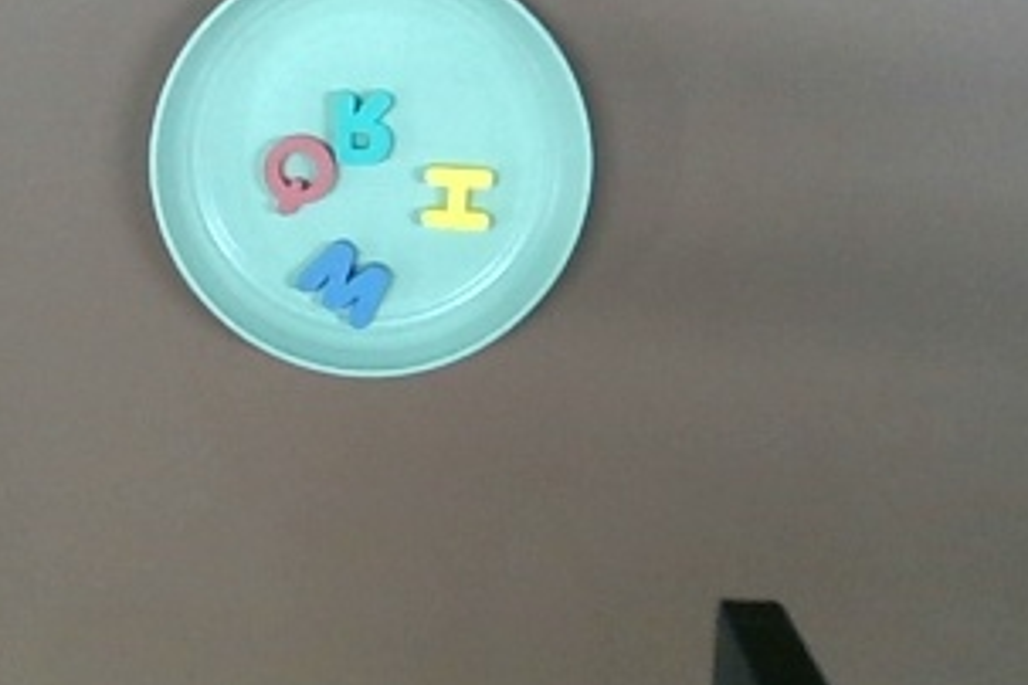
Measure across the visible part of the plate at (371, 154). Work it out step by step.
Actual size ~ 20.1 cm
Opposite edges: (150, 161), (592, 161)
Apparent size = 592 - 150 = 442 px
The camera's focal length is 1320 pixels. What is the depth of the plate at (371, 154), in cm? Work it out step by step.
Distance from the camera = focal length * actual size / apparent size = 1320 * 20.1 / 442 = 60.0 cm
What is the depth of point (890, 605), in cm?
69.1
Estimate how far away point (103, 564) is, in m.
0.664
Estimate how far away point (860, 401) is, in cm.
66.4
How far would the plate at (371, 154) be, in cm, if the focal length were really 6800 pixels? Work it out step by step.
Distance from the camera = focal length * actual size / apparent size = 6800 * 20.1 / 442 = 309.2 cm
